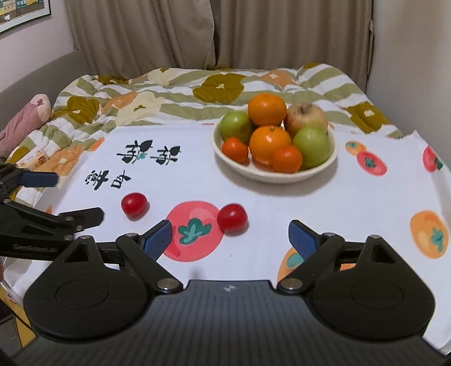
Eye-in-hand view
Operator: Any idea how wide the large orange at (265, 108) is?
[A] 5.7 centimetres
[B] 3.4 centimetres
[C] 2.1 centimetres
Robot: [A] 5.7 centimetres
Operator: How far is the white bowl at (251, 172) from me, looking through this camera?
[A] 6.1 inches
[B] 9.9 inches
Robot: [B] 9.9 inches
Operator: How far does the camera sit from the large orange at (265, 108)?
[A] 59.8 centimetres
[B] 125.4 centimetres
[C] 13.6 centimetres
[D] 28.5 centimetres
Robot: [D] 28.5 centimetres
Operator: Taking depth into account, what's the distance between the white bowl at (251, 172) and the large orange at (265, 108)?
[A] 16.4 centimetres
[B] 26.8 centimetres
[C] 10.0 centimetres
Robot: [C] 10.0 centimetres
